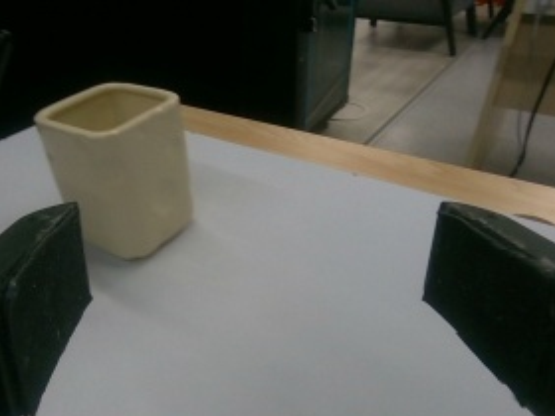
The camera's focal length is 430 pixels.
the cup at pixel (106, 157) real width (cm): 9.6
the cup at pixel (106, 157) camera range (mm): 270
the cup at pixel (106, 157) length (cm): 13.6
